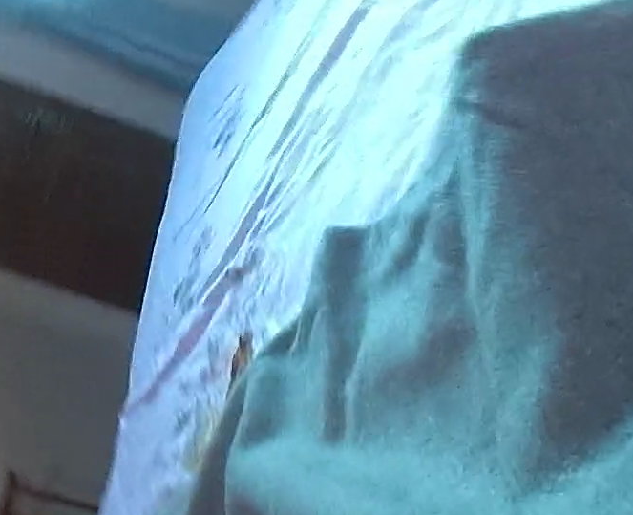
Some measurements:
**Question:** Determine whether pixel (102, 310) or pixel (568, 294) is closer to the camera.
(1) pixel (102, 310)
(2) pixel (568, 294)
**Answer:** (2)

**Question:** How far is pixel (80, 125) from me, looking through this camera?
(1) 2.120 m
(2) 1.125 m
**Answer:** (1)

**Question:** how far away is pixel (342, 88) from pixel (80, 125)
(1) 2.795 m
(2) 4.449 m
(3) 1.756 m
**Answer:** (3)

